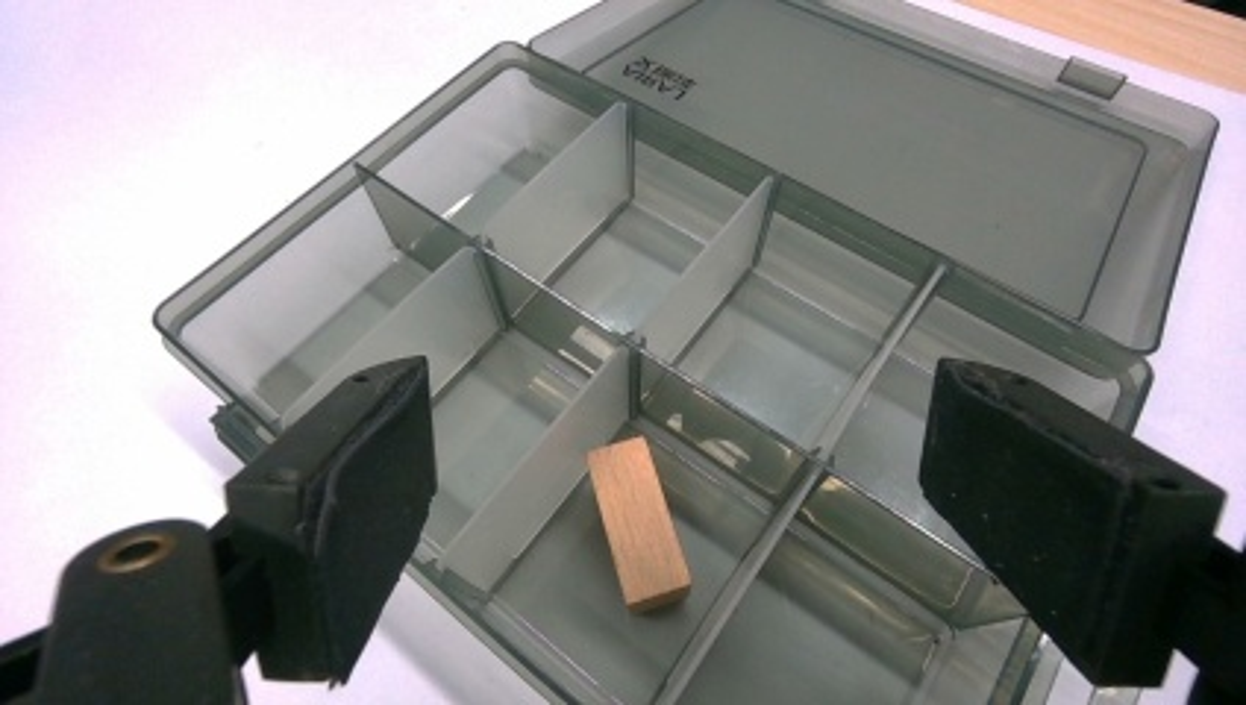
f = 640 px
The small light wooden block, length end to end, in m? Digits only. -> 0.036
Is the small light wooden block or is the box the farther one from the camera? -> box
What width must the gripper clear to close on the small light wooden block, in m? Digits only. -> 0.014
